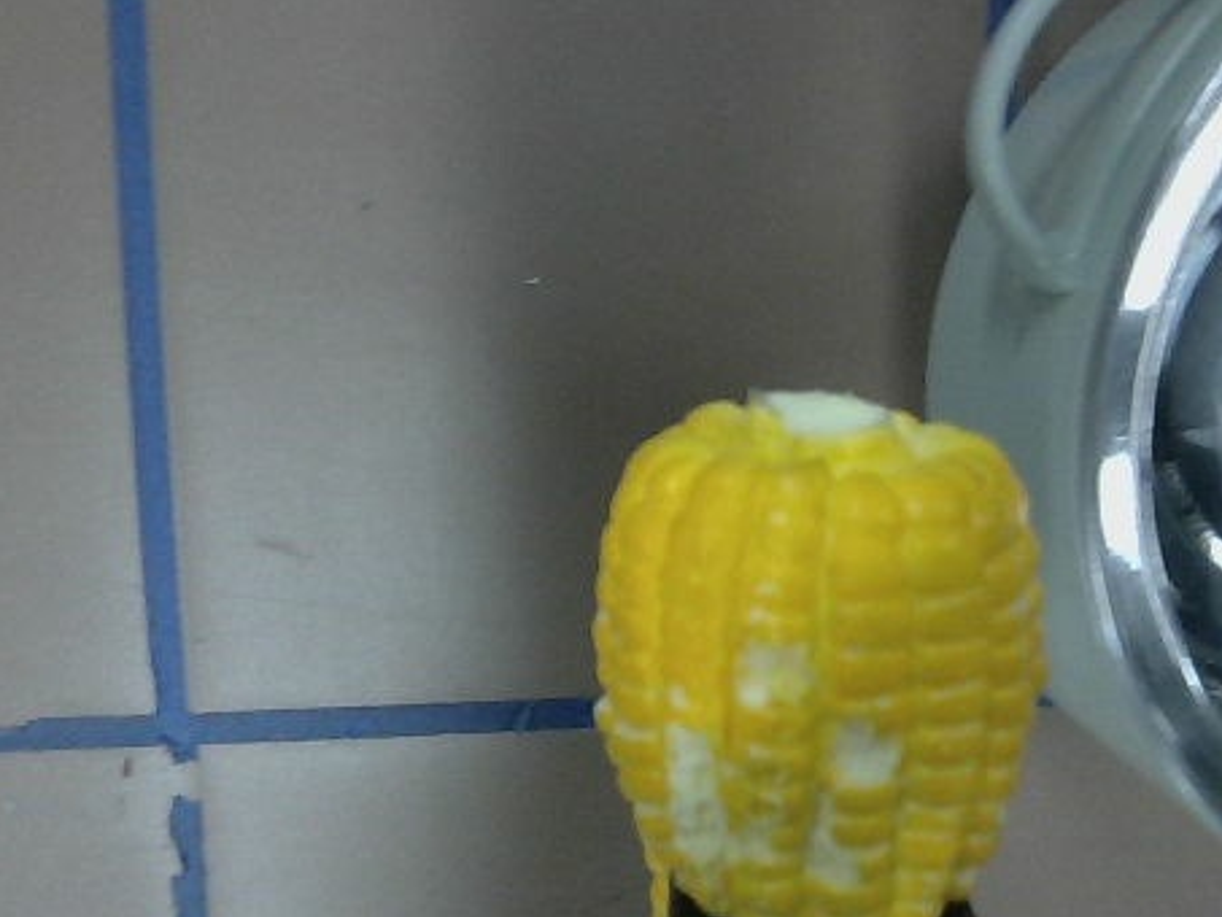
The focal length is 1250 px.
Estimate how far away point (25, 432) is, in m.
0.353
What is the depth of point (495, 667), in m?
0.376
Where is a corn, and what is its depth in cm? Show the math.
Pixel: (818, 627)
Opposite edges: (616, 765), (1015, 765)
Size in the image = 1015 − 616 = 399 px
Physical size ≈ 4.5 cm
Depth = focal length × physical size ÷ size in the image = 1250 × 4.5 ÷ 399 = 14.1 cm
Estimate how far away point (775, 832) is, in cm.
13.4
